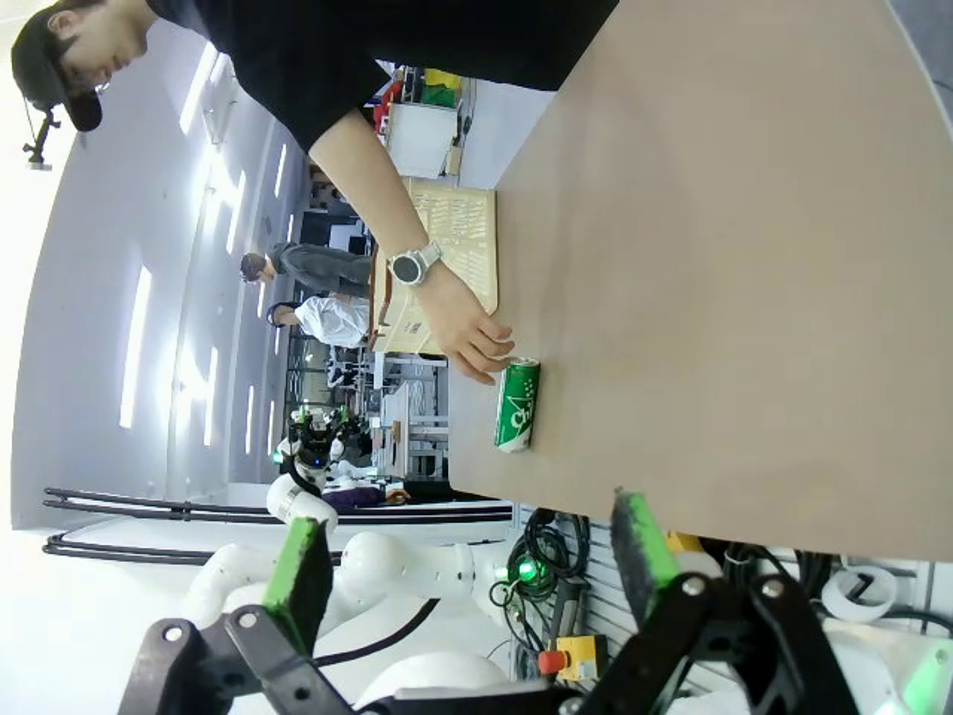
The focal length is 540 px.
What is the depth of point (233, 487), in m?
5.421
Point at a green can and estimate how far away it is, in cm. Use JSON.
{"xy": [521, 379], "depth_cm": 76.0}
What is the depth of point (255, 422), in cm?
592.4
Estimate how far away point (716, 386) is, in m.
0.400
